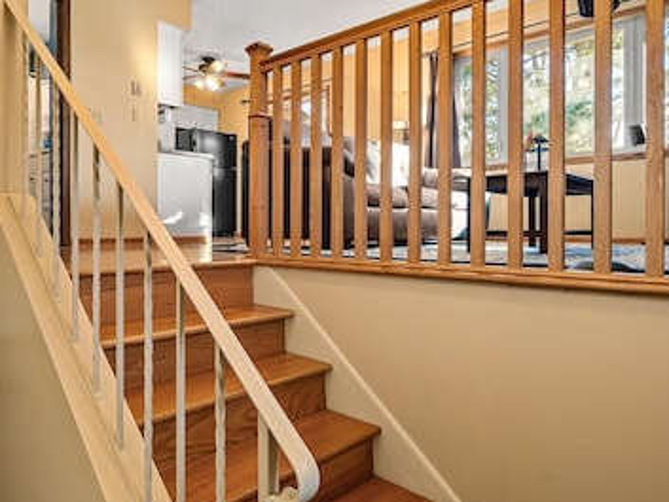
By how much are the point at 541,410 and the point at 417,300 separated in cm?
50

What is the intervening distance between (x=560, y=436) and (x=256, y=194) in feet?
5.01

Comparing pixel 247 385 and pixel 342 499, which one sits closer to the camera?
pixel 247 385

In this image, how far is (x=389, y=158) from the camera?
2122 millimetres

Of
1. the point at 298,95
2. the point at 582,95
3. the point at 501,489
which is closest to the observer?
the point at 501,489

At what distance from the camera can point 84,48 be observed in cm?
391

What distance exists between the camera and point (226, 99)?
8.23m

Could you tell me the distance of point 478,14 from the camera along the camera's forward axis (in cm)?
189

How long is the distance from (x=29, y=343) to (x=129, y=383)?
0.35 metres

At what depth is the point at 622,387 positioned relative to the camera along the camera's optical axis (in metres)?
1.66

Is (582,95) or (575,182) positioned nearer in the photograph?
(575,182)

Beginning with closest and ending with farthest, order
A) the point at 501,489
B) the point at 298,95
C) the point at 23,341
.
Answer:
the point at 23,341
the point at 501,489
the point at 298,95

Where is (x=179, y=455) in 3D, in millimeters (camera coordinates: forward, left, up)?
(1074, 323, -418)

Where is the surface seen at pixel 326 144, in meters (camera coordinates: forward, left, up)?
(3.24, 0.07, 0.63)

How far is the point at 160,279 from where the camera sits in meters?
2.14

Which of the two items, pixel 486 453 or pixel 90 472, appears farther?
pixel 486 453

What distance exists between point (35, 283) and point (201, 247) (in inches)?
110

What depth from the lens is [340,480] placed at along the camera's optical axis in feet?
6.43

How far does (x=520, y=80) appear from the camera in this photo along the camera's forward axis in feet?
5.95

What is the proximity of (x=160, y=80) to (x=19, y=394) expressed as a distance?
3.68 m

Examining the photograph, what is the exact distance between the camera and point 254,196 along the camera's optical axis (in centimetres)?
254

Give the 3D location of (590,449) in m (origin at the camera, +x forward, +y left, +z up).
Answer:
(1.71, -0.71, -0.57)

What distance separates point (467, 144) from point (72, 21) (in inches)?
152
